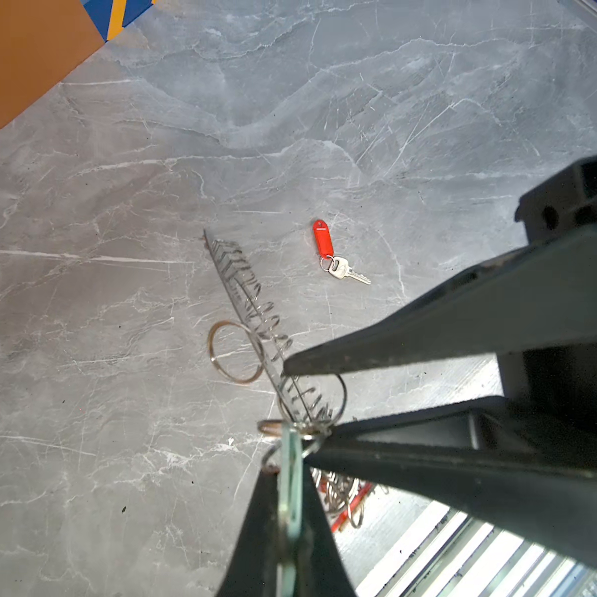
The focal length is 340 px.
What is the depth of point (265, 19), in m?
0.48
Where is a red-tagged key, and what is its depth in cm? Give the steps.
Location: (322, 235)
Opposite edges: (318, 219), (327, 256)
Apparent size = sqrt((327 - 318)^2 + (256 - 219)^2) = 38 px
True size: about 4.6 cm
Depth = focal length * true size / apparent size = 340 * 4.6 / 38 = 41.2 cm
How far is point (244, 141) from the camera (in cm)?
44.9
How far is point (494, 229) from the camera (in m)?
0.42
